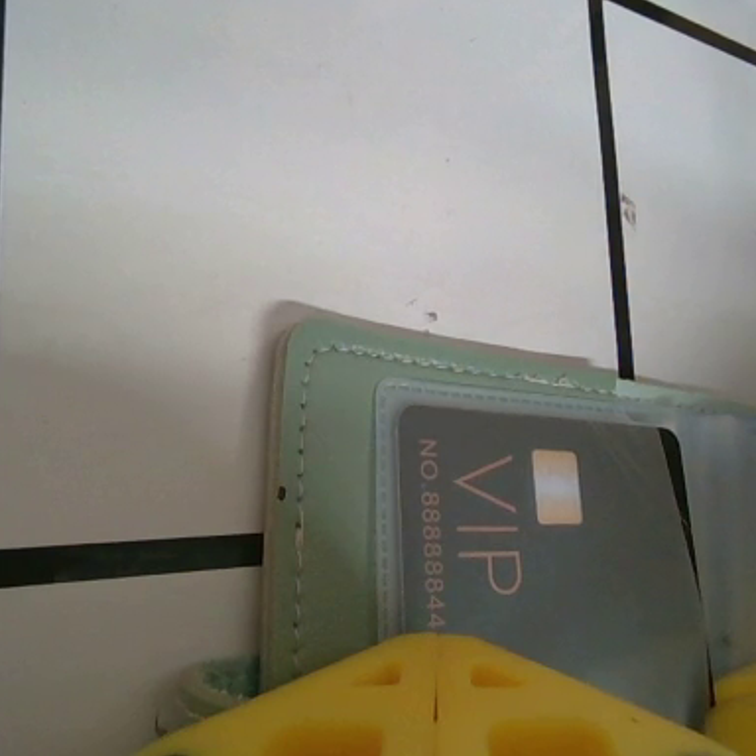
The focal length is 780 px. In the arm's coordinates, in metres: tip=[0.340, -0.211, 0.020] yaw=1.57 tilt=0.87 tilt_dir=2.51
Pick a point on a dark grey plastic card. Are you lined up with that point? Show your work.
Dark grey plastic card: pixel (566, 544)
Going straight down, the gripper lands at: (386, 662)
Offset right in the picture ≈ 0.027 m
Offset up in the picture ≈ 0.016 m
Picture right, in the arm's axes = (cos(yaw), sin(yaw)) = (cos(1.57), sin(1.57)) = (0.001, 1.000)
Picture up, in the arm's axes = (-sin(yaw), cos(yaw)) = (-1.000, 0.001)
Move = offset right * picture right + offset up * picture up = 0.027 * (0.001, 1.000) + 0.016 * (-1.000, 0.001) = (-0.016, 0.027) m
Goal = tip + move = (0.340, -0.211) + (-0.016, 0.027) = (0.324, -0.184) m
Length of the move = sqrt((-0.016)^2 + 0.027^2) = 0.031 m
Lined up (within 0.02 m)? 0.031 >= 0.02, so no
